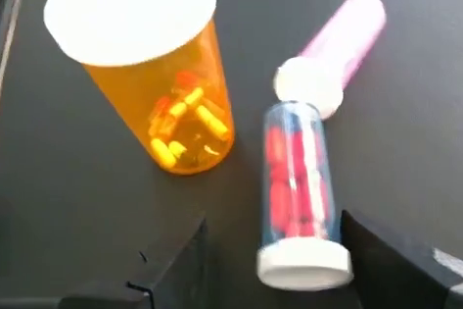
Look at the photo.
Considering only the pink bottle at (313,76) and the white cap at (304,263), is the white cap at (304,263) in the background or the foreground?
the foreground
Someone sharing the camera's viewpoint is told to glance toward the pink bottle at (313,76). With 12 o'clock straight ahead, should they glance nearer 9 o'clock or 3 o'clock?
3 o'clock
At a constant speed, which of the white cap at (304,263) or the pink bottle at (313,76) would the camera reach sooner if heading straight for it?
the white cap
